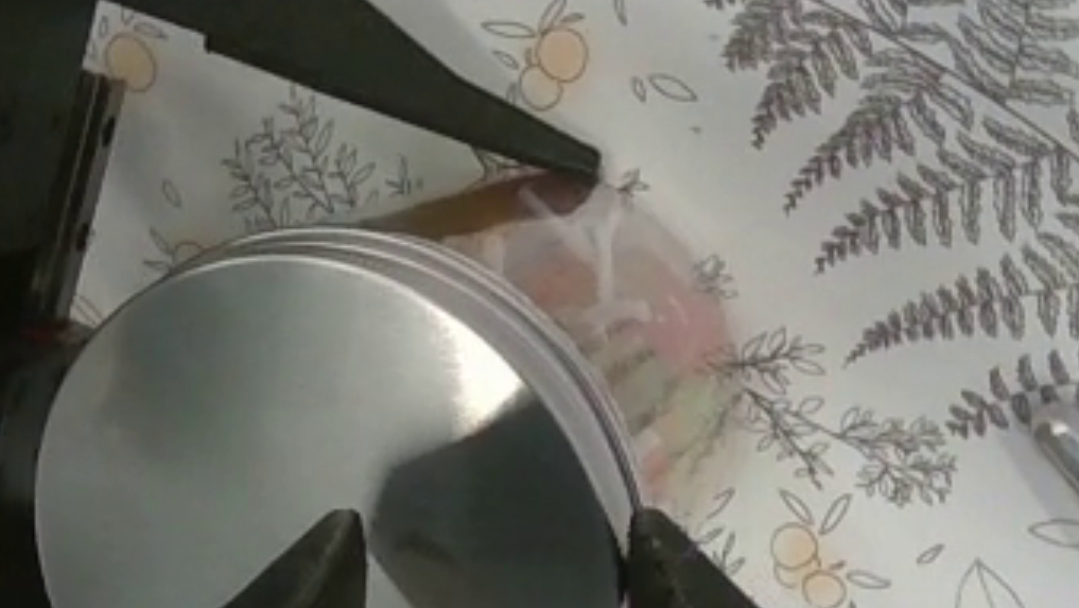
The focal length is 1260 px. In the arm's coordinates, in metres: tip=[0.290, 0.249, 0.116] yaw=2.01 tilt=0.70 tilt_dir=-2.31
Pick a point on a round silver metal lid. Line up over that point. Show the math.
Round silver metal lid: at (272, 389)
Where the gripper would land: (492, 534)
Offset right in the picture ≈ -0.029 m
Offset up in the picture ≈ 0.016 m
Picture right, in the arm's axes = (cos(yaw), sin(yaw)) = (cos(2.01), sin(2.01)) = (-0.425, 0.905)
Picture up, in the arm's axes = (-sin(yaw), cos(yaw)) = (-0.905, -0.425)
Move = offset right × picture right + offset up × picture up = -0.029 × (-0.425, 0.905) + 0.016 × (-0.905, -0.425) = (-0.002, -0.033) m
New position = tip + move = (0.290, 0.249) + (-0.002, -0.033) = (0.288, 0.216) m
Distance to move = √((-0.002)² + (-0.033)²) = 0.033 m
Lined up to begin with (within 0.02 m)? 0.033 ≥ 0.02, so no
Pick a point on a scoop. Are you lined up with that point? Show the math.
Scoop: at (1071, 440)
Where the gripper would land: (492, 534)
Offset right in the picture ≈ 0.074 m
Offset up in the picture ≈ -0.007 m, after correcting for the viewing angle (in raw pixels, the point is above the landing spot)
Picture right, in the arm's axes = (cos(yaw), sin(yaw)) = (cos(2.01), sin(2.01)) = (-0.425, 0.905)
Picture up, in the arm's axes = (-sin(yaw), cos(yaw)) = (-0.905, -0.425)
Move = offset right × picture right + offset up × picture up = 0.074 × (-0.425, 0.905) + (-0.007) × (-0.905, -0.425) = (-0.025, 0.070) m
New position = tip + move = (0.290, 0.249) + (-0.025, 0.070) = (0.265, 0.319) m
Distance to move = √((-0.025)² + 0.070²) = 0.074 m
Lined up (within 0.02 m)? 0.074 ≥ 0.02, so no
